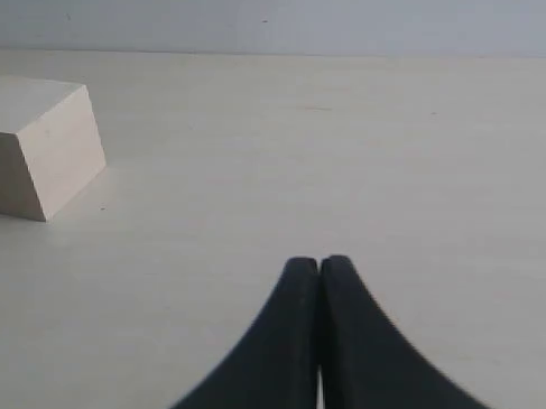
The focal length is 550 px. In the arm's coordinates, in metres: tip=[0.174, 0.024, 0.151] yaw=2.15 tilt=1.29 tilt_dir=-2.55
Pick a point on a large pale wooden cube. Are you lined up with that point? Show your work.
Large pale wooden cube: pixel (28, 148)
Spot straight below the gripper: below the image
Gap right in the image ≈ -0.201 m
Gap up in the image ≈ 0.237 m
Image right, in the arm's axes = (cos(yaw), sin(yaw)) = (cos(2.15), sin(2.15)) = (-0.547, 0.837)
Image up, in the arm's axes = (-sin(yaw), cos(yaw)) = (-0.837, -0.547)
Move = gap right * image right + gap up * image up = -0.201 * (-0.547, 0.837) + 0.237 * (-0.837, -0.547) = (-0.088, -0.298) m
Target = tip + move = (0.174, 0.024) + (-0.088, -0.298) = (0.086, -0.274) m
Distance to move = sqrt((-0.088)^2 + (-0.298)^2) = 0.311 m
Lined up (within 0.02 m)? 0.311 >= 0.02, so no
